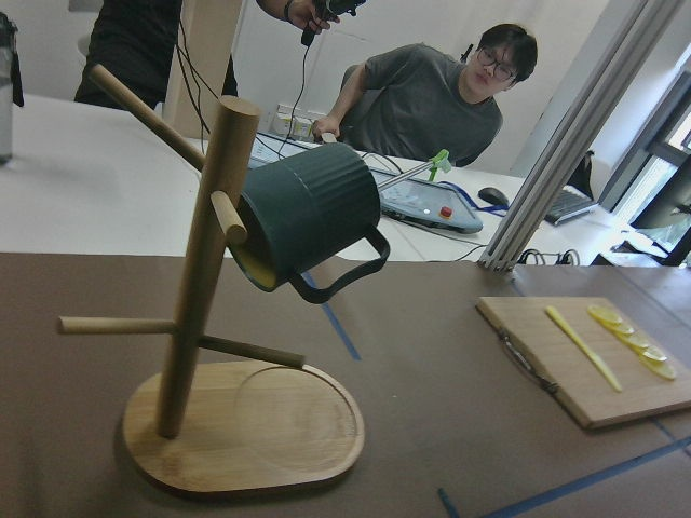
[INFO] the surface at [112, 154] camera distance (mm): 964
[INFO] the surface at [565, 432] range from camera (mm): 606
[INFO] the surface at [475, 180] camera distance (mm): 1685
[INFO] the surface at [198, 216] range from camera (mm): 306
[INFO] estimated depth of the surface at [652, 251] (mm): 1608
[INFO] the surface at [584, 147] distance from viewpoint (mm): 781
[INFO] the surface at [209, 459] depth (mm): 412
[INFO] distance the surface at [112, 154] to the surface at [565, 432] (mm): 898
